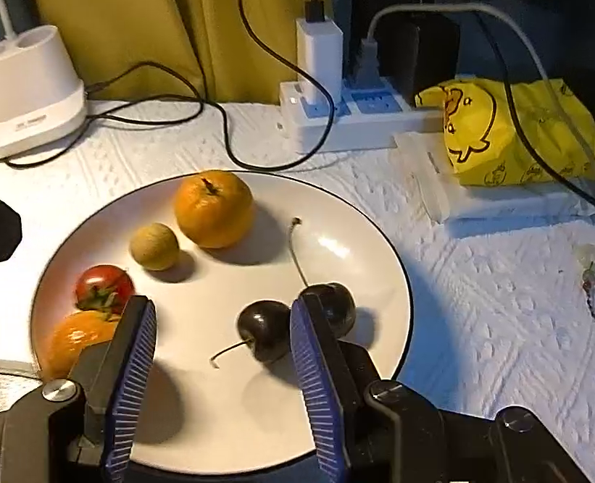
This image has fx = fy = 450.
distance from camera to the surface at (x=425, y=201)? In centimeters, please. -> 27.5cm.
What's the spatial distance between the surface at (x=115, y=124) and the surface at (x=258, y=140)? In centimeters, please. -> 12.6cm.
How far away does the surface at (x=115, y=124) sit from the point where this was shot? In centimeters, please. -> 34.5cm.
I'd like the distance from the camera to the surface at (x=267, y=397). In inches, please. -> 7.3in.
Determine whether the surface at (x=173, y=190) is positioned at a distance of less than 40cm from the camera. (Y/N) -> Y.
